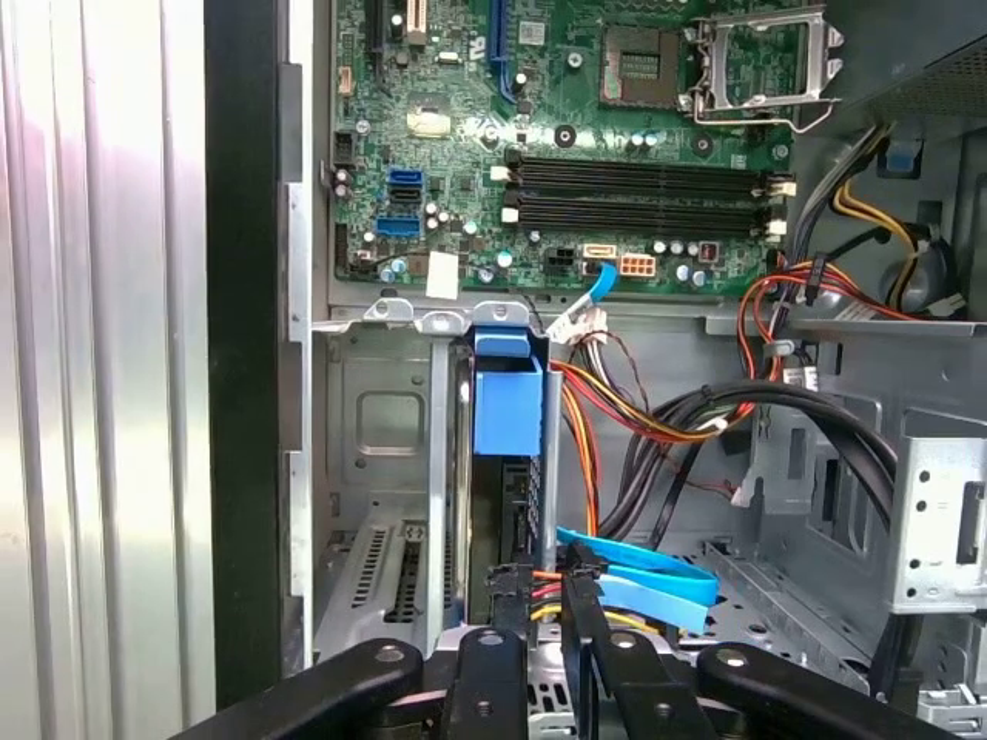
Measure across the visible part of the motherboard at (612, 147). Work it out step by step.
Physical span: about 24.7 cm
Opposite edges: (333, 147), (790, 147)
Span in the image = 790 - 333 = 457 px
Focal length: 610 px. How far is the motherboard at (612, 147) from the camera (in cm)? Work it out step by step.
Depth = focal length * physical span / span in the image = 610 * 24.7 / 457 = 33.0 cm
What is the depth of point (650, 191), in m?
0.33
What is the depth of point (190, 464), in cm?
34.5
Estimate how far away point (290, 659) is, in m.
0.18
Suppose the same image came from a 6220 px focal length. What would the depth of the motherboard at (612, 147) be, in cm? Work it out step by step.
Depth = focal length * physical span / span in the image = 6220 * 24.7 / 457 = 336.2 cm
